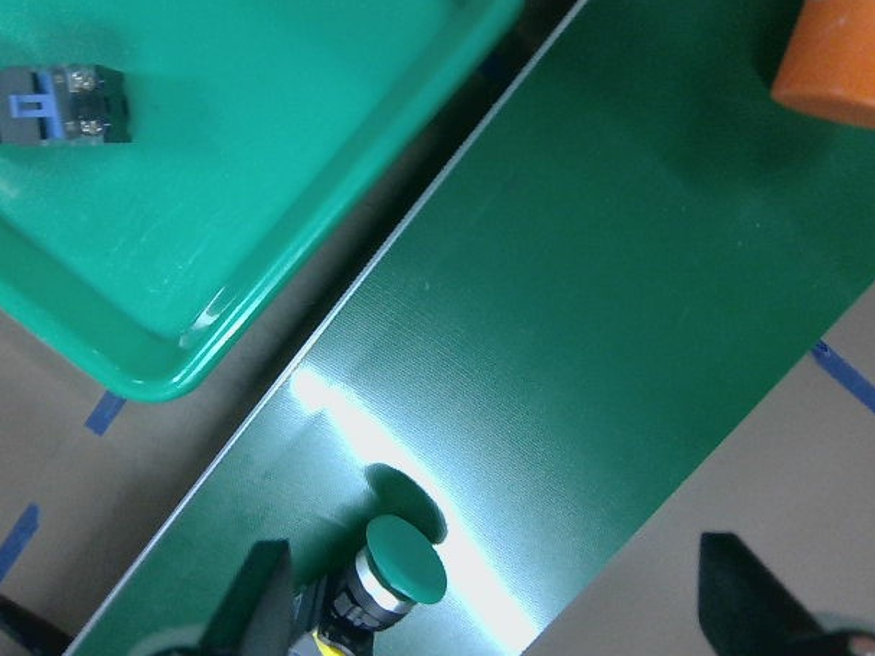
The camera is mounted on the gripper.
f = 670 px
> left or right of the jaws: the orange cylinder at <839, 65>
Right.
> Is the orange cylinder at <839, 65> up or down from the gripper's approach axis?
Up.
